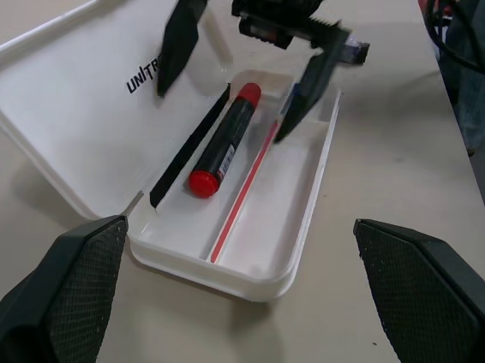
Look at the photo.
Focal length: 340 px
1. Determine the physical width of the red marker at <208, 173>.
In reality, the red marker at <208, 173> is 0.7 in wide.
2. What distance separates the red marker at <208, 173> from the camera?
Along the camera's viewing axis, the red marker at <208, 173> is 8.0 in out.
